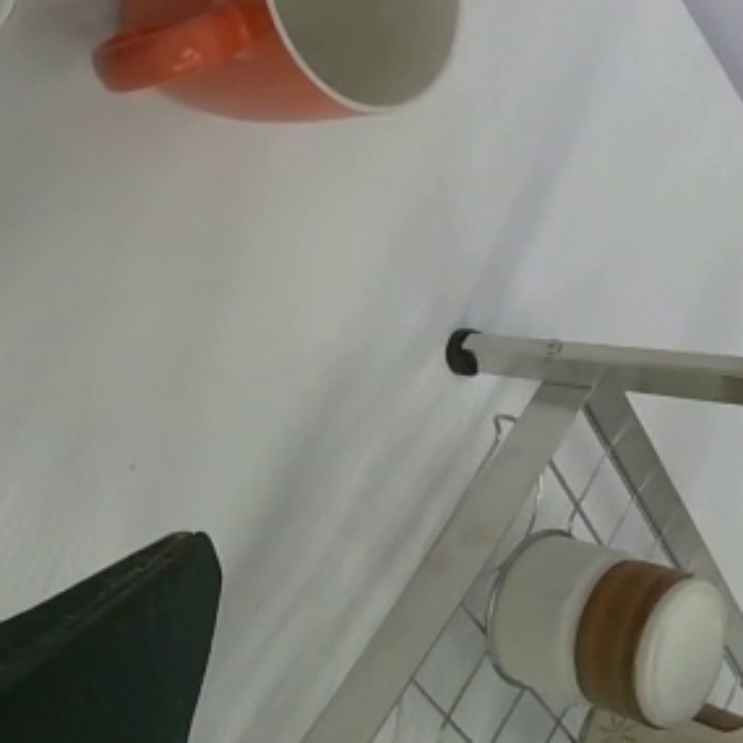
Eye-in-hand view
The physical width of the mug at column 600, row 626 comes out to 6 cm.
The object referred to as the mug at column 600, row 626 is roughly 10 cm long.
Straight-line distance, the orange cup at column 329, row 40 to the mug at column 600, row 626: 25 cm.
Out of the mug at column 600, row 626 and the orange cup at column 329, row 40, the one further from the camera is the mug.
